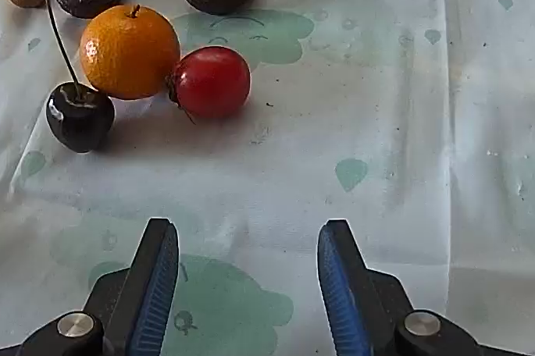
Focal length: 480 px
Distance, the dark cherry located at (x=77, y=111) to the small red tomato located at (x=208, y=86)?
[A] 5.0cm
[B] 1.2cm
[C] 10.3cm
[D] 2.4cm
A
